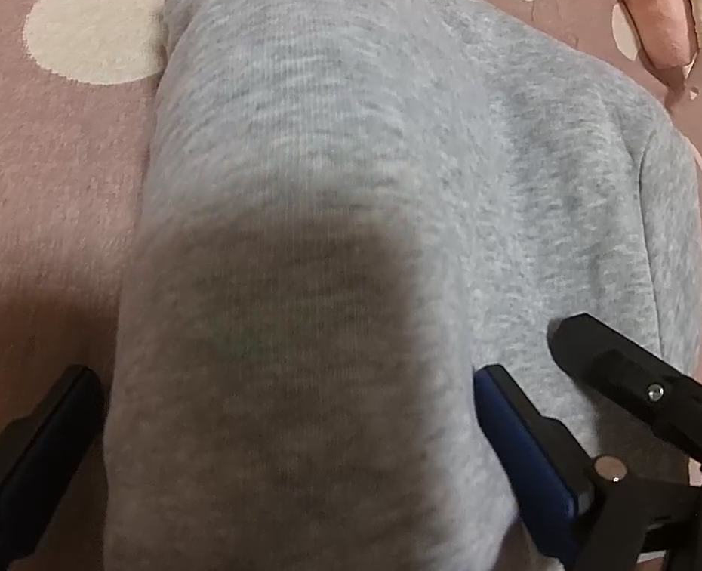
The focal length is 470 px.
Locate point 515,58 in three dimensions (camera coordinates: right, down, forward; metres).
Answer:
(0.065, -0.083, 0.152)

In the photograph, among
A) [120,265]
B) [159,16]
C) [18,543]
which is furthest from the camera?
[159,16]

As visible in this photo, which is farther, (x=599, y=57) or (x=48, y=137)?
(x=599, y=57)

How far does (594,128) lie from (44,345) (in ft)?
0.618

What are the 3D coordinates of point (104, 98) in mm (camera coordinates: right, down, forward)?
(-79, -60, 125)

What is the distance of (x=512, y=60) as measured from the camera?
0.151 meters

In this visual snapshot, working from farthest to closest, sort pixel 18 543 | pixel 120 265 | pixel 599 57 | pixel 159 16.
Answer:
pixel 599 57 → pixel 159 16 → pixel 120 265 → pixel 18 543

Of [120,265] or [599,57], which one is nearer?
[120,265]

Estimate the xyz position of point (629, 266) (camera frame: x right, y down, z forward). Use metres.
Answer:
(0.099, -0.004, 0.141)

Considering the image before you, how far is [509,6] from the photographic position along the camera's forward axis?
30.5 cm

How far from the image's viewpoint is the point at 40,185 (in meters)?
0.107

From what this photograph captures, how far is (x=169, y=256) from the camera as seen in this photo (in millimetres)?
65

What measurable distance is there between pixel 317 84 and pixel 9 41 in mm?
133

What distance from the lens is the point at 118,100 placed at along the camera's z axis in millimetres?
127

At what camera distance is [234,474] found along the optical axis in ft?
0.178

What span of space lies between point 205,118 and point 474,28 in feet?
0.409

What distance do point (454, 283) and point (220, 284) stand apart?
37 millimetres

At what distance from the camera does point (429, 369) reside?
0.065 m

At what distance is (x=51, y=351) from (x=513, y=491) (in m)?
0.111

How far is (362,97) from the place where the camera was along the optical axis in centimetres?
7.2

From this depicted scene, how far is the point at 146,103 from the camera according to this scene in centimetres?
13.2

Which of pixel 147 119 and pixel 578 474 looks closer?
pixel 578 474

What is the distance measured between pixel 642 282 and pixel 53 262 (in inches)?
7.26
